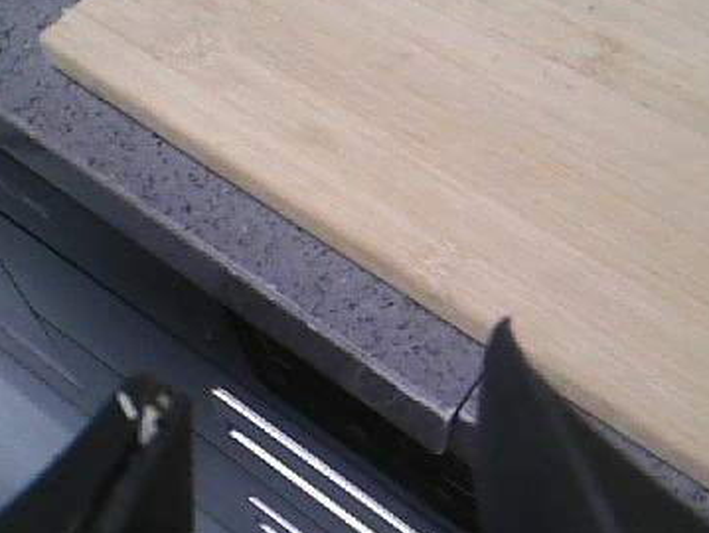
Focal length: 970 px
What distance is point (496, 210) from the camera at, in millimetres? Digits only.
339
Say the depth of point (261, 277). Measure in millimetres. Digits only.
344
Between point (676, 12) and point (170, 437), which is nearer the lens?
point (170, 437)
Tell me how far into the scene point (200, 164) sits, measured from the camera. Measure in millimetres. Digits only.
367
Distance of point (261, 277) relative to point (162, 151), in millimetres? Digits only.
68
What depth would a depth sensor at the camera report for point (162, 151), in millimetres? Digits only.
370
